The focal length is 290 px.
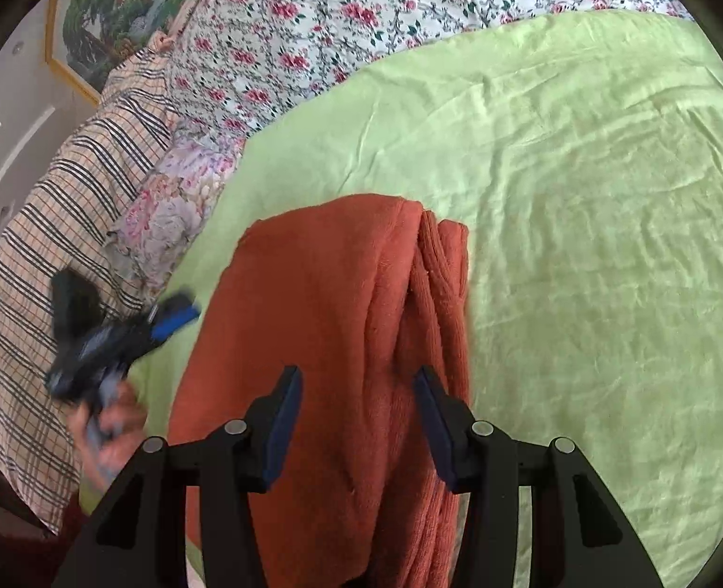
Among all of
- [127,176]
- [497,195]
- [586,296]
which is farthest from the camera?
[127,176]

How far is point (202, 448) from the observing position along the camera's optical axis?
6.4 centimetres

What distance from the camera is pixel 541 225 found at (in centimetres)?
14.4

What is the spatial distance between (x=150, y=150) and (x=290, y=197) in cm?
49.7

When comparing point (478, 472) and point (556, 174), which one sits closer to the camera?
point (478, 472)

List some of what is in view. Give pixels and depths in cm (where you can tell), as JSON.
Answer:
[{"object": "checked cloth", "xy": [54, 232]}, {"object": "rust-orange knitted garment", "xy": [323, 294]}, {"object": "green sheet", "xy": [573, 223], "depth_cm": 12.8}, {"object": "flowered pillow", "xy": [172, 208], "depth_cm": 53.0}]

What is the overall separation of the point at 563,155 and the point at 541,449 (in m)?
0.183

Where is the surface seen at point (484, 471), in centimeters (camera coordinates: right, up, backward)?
(3.2, -4.5, -5.9)

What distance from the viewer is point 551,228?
0.452ft

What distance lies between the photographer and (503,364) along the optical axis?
12.2cm

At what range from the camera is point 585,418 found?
8.1cm

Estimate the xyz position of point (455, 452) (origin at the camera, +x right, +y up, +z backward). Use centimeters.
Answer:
(2.6, -4.4, -7.0)

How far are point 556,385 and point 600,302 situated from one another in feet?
0.145

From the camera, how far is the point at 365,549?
3.63 inches

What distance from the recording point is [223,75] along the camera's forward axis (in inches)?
15.64

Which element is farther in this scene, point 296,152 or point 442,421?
point 296,152

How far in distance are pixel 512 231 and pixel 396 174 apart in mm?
134

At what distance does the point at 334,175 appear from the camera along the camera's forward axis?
32.5cm
